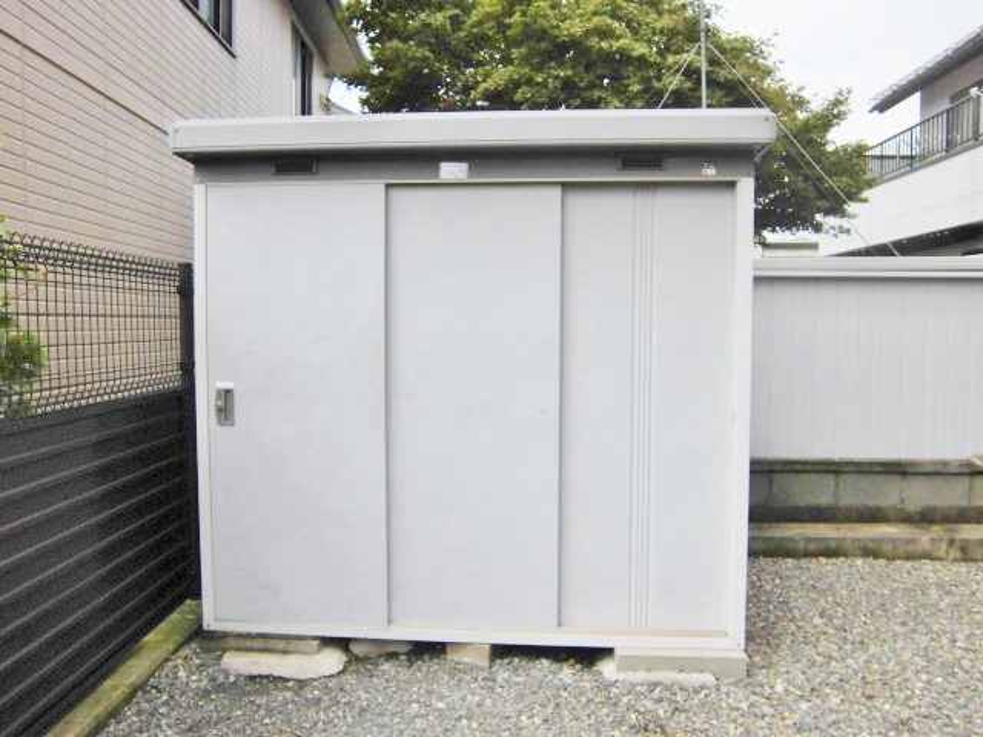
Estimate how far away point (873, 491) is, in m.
4.515
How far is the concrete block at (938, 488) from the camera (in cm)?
456.2
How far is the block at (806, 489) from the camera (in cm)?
455.0
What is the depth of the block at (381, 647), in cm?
319.3
